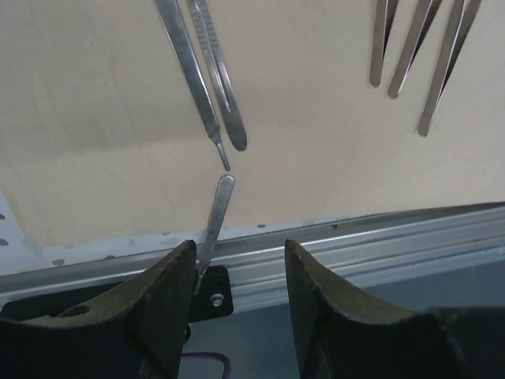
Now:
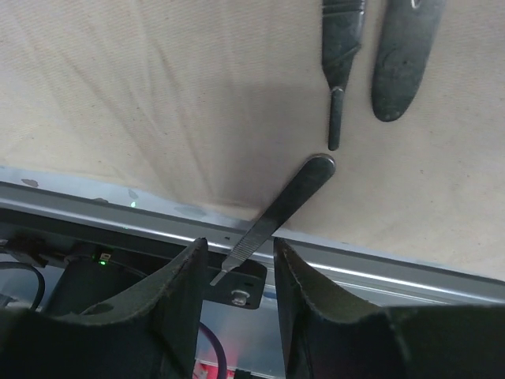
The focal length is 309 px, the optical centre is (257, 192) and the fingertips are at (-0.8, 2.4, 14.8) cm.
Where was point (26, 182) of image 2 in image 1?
[55, 263]
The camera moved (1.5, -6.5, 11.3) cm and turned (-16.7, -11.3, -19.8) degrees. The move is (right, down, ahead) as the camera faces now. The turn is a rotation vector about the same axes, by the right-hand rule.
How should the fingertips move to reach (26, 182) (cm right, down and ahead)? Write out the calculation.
Same point in image 1: (55, 263)
Lens distortion: small
With the camera's turn undone = (55, 263) rotated by (16.7, 11.3, 19.8) degrees = (135, 115)
Disparity in x = 135 - 26 = 109 px
Pixels from centre = 135 - 257 = -122 px
Depth = (focal length * move right - pixels from centre * move ahead) / disparity = (309 * 1.5 - (-122) * 11.3) / 109 = (463.5 - (-1378.6)) / 109 = 1842.1 / 109 = 16.9 cm
Right of the camera: about -12.9 cm
Down from the camera: about -0.5 cm
From the fingertips = (right, down, depth) - fingertips = (-12.9, -0.5, 16.9) - (-0.8, 2.4, 14.8) = (-12.1, -2.9, 2.1) cm
Would the fingertips close on that exact spot? no
